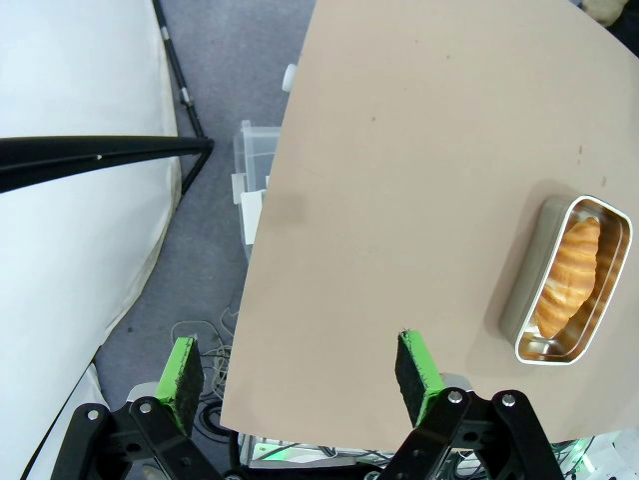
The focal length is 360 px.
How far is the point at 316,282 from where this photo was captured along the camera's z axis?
0.349 meters

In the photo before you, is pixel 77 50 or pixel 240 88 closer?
pixel 77 50

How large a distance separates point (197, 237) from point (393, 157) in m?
0.952

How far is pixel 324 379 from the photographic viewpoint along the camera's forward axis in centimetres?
38.3

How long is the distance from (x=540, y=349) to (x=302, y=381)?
30.2 cm

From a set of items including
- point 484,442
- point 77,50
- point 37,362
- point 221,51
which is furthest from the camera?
point 221,51

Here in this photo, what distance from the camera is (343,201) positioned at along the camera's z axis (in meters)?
0.328

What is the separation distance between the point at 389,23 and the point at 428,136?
0.368 ft

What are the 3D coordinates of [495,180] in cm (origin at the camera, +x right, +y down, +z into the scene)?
(18.3, -6.7, 32.6)

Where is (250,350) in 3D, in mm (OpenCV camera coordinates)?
(-65, 108, 369)

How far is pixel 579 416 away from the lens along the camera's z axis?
0.439 metres

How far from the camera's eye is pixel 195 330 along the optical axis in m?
1.244

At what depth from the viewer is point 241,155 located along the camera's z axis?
40.03 inches

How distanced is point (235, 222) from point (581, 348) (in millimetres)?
1010

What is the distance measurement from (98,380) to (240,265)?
2.798 ft

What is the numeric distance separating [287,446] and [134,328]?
37.09 inches

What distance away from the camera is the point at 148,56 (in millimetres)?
877

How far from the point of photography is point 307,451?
1.749 feet

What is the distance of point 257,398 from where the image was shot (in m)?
0.388

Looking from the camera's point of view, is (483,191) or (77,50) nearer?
(483,191)

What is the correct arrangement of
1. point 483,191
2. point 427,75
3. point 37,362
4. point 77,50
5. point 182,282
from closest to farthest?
point 427,75, point 483,191, point 77,50, point 37,362, point 182,282

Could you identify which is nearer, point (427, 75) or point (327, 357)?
point (427, 75)

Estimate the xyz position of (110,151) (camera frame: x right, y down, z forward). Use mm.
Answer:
(-268, -128, 420)
